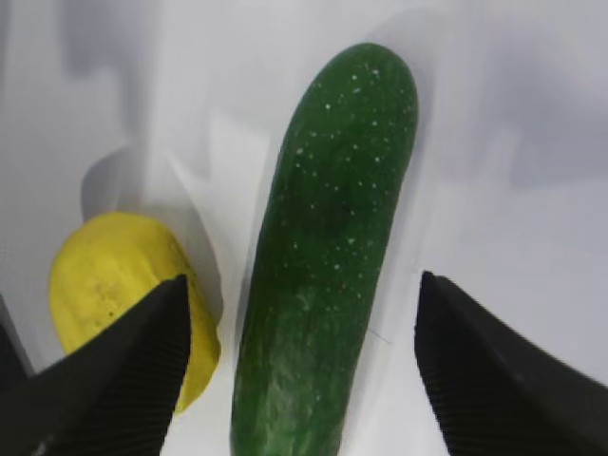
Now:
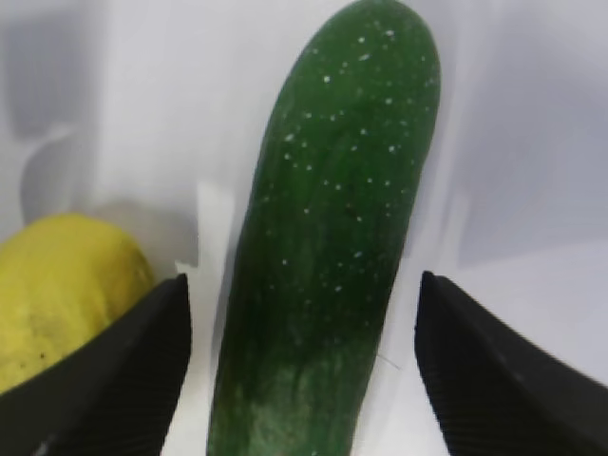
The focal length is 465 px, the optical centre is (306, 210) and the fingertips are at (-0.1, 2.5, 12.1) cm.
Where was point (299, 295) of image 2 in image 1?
[307, 270]
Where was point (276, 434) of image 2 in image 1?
[289, 381]
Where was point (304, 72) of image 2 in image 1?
[311, 101]
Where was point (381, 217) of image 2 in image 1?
[369, 211]
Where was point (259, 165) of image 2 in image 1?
[277, 172]
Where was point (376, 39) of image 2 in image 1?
[365, 76]
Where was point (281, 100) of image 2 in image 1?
[294, 122]
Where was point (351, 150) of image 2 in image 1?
[346, 160]
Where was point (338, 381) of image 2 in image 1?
[337, 340]
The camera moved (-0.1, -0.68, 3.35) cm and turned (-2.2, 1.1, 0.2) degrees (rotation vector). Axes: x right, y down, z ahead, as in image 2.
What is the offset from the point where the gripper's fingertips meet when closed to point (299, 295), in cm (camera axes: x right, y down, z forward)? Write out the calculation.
Same point in image 1: (307, 270)
Lens distortion: small
Corrected for the turn = (307, 270) rotated by (2.2, -1.1, -0.2) degrees = (298, 252)
Disparity in y = 252 - 295 = -43 px
Pixels from centre = 252 - 210 = 42 px
Depth = (focal length * move down - pixels from centre * move ahead) / disparity = (465 * (-0.68) - 42 * 3.35) / (-43) = (-316.2 - 140.7) / (-43) = -456.9 / (-43) = 10.6 cm
Right of the camera = (x - centre x) * depth / focal length = (299 - 306) * 10.6 / 465 = -0.2 cm
Down from the camera = (y - centre y) * depth / focal length = (295 - 210) * 10.6 / 465 = 1.9 cm
Offset = (right, down, depth) - fingertips = (-0.2, 1.9, 10.6) - (-0.1, 2.5, 12.1) = (-0.1, -0.6, -1.5) cm
Between the fingers? maybe
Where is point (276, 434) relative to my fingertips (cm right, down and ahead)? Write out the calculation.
Same point in image 1: (289, 381)
Lens distortion: small
Corrected for the turn = (289, 381) rotated by (2.2, -1.1, -0.2) degrees = (281, 361)
Disparity in y = 361 - 434 = -73 px
Pixels from centre = 361 - 210 = 151 px
Depth = (focal length * move down - pixels from centre * move ahead) / disparity = (465 * (-0.68) - 151 * 3.35) / (-73) = (-316.2 - 505.85) / (-73) = -822.05 / (-73) = 11.3 cm
Right of the camera = (x - centre x) * depth / focal length = (276 - 306) * 11.3 / 465 = -0.7 cm
Down from the camera = (y - centre y) * depth / focal length = (434 - 210) * 11.3 / 465 = 5.4 cm
Offset = (right, down, depth) - fingertips = (-0.7, 5.4, 11.3) - (-0.1, 2.5, 12.1) = (-0.6, 2.9, -0.8) cm
Between the fingers? no
